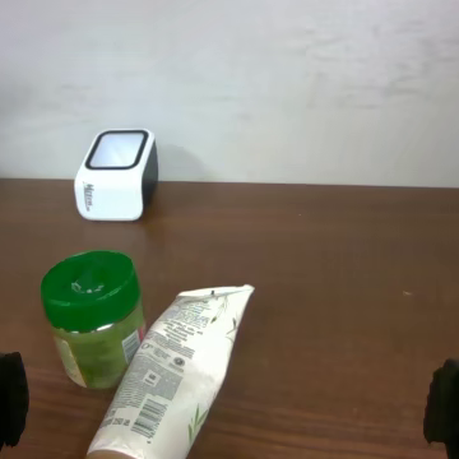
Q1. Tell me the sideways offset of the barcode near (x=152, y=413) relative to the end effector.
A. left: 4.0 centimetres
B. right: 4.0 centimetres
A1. A

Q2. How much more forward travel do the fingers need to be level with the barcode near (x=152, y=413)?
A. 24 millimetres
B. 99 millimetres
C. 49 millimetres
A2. B

